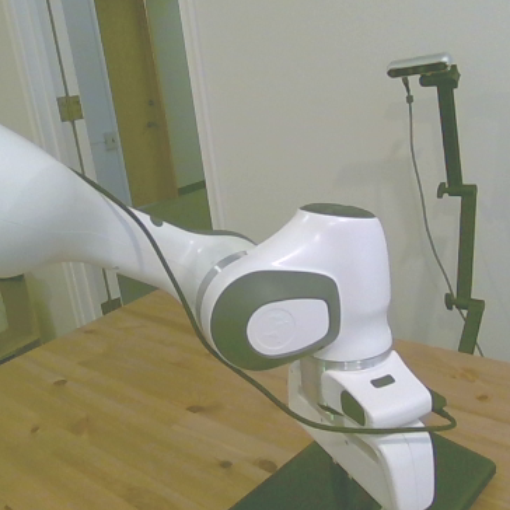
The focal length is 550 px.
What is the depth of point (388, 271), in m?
0.481
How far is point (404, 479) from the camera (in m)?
0.437
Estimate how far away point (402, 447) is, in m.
0.441
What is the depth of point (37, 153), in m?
0.387
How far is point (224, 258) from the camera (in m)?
0.475
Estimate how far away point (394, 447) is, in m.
0.439
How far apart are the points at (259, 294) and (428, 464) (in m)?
0.196
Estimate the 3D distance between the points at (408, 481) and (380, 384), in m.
0.076
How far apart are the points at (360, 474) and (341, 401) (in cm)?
7.9
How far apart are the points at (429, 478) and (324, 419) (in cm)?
12.2
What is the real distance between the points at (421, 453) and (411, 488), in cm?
2.8
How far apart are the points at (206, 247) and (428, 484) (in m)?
0.276
